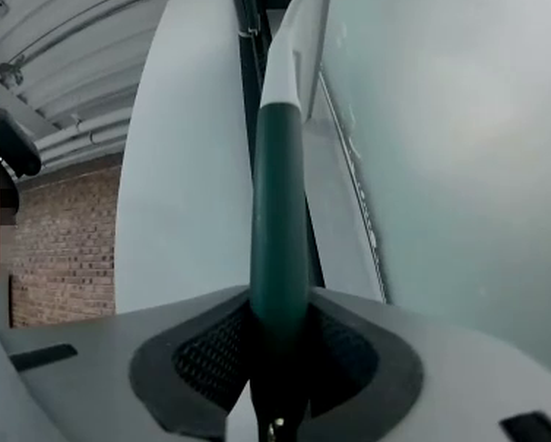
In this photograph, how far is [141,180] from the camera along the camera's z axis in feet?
1.09

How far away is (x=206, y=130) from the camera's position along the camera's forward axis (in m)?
0.33

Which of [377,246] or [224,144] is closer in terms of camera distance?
[377,246]

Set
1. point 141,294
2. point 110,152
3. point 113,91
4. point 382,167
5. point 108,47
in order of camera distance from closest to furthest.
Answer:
point 382,167
point 141,294
point 108,47
point 113,91
point 110,152

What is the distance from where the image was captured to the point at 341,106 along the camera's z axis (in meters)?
0.22

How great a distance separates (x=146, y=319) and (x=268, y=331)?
0.05 meters

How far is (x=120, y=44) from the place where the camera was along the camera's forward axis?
1.03 metres

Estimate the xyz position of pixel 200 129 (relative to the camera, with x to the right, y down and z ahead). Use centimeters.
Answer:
(-12.6, -14.8, 33.7)

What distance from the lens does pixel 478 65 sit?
6.6 centimetres

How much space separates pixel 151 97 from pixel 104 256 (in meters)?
1.69

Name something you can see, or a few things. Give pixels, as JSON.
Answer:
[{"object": "brick wall", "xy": [62, 255]}]

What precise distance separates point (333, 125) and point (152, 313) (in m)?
0.24

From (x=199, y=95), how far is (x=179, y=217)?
0.23 m

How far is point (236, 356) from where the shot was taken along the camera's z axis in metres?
0.09

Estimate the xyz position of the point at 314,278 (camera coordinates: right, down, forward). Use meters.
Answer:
(0.038, 0.056, 0.212)

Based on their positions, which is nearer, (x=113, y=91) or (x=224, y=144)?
(x=224, y=144)

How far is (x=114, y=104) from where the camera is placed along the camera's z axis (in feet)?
4.65

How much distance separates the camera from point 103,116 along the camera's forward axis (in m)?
1.25
